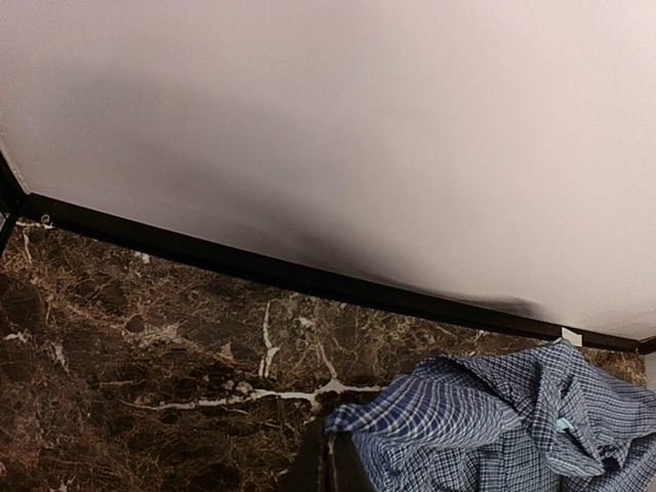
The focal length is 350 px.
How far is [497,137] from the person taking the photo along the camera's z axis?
187 mm

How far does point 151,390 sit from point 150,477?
0.077m

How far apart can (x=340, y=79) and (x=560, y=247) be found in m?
0.259

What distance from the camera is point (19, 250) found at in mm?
259

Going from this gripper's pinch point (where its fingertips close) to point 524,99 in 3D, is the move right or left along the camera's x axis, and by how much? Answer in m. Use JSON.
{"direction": "right", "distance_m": 0.111}

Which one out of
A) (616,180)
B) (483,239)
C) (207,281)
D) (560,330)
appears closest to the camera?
(616,180)

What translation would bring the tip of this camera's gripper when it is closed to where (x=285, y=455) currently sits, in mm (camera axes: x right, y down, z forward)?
(-32, 127, 177)

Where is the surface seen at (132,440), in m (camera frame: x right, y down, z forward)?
(-0.154, 0.160, 0.233)

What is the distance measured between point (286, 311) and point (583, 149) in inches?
11.08

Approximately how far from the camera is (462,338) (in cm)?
37.8

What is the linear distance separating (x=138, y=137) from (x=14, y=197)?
21.4 cm

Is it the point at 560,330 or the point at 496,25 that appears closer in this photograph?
the point at 496,25

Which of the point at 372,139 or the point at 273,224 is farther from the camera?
the point at 273,224

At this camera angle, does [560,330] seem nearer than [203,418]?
No

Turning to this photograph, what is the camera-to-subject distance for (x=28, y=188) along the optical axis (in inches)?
11.41

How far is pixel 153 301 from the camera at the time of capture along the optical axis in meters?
0.290

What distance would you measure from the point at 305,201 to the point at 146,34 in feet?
0.546

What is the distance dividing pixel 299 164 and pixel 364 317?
183mm

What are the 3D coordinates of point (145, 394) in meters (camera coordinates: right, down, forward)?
(-0.147, 0.124, 0.254)

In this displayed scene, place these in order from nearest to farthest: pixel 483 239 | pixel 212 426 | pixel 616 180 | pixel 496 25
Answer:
1. pixel 496 25
2. pixel 616 180
3. pixel 212 426
4. pixel 483 239

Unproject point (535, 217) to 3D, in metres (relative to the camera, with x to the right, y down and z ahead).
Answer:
(0.176, -0.024, 0.248)

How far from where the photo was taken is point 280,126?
0.205 m

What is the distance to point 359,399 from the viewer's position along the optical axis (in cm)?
31.3

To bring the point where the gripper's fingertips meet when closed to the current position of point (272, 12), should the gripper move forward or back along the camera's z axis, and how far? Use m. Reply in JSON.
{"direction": "forward", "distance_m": 0.047}

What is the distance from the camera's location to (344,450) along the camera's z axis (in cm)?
7.3

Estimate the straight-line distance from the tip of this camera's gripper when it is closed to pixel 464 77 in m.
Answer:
0.172

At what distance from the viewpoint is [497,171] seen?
21.2 centimetres
